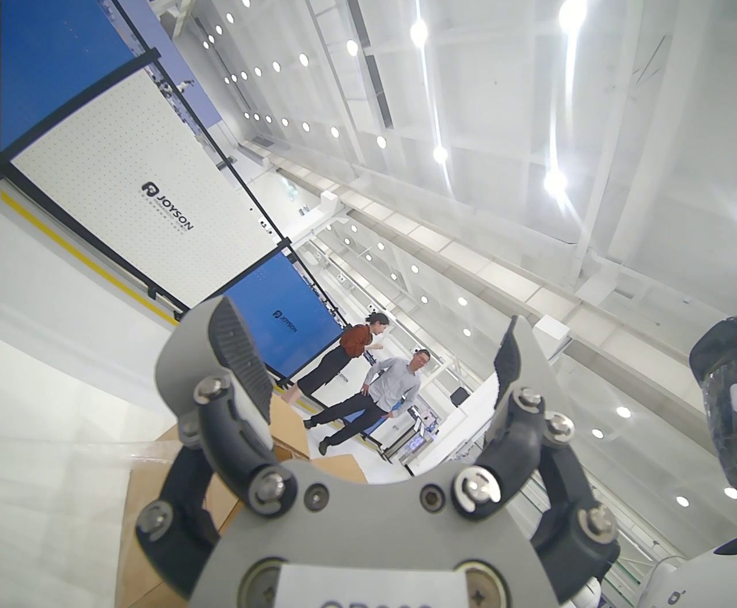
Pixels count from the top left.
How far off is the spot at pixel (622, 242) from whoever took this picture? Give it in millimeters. 5908 mm.
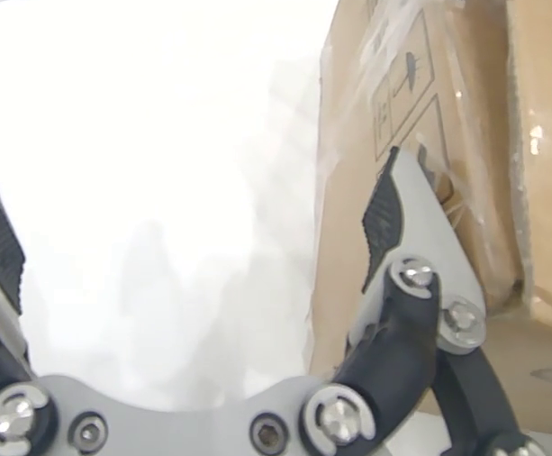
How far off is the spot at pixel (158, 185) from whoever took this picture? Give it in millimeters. 267 mm.
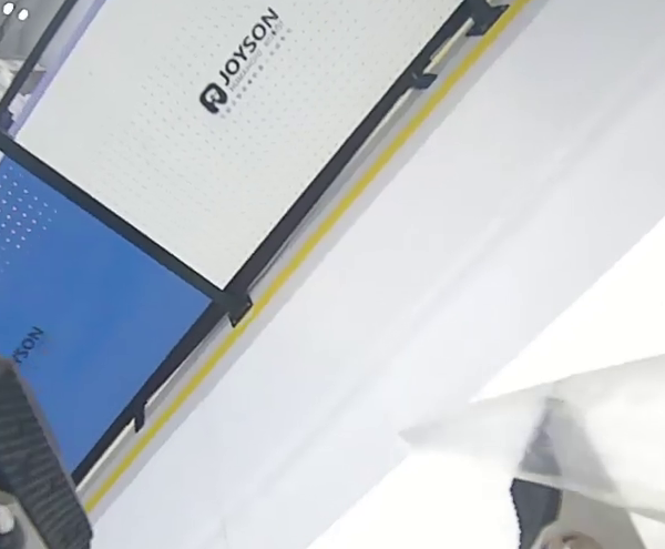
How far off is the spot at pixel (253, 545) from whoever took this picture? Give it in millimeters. 1314 mm.
